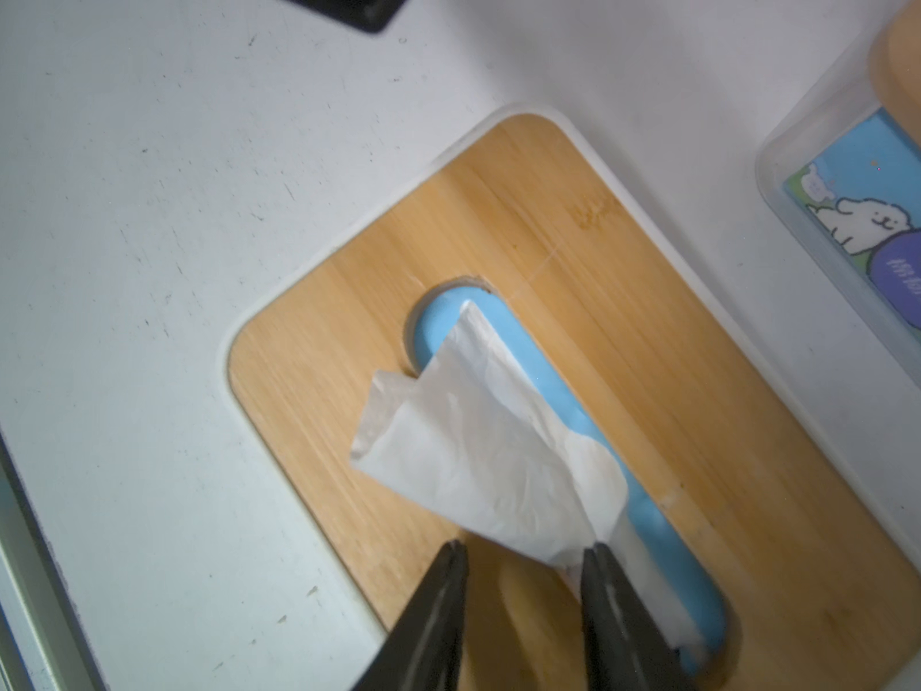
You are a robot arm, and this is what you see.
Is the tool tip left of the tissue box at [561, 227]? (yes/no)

yes

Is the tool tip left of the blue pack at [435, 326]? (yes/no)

no

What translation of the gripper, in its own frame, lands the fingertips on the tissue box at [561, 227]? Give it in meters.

right 0.011, up 0.066 and forward 0.049

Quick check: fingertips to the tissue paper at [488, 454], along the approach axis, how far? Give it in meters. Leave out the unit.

0.007

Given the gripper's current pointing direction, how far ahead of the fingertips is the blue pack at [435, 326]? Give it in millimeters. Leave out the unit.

37

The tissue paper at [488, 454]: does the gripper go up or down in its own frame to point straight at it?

up

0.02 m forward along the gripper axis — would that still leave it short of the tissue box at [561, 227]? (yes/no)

yes

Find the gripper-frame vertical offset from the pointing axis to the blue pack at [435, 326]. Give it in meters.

up 0.043

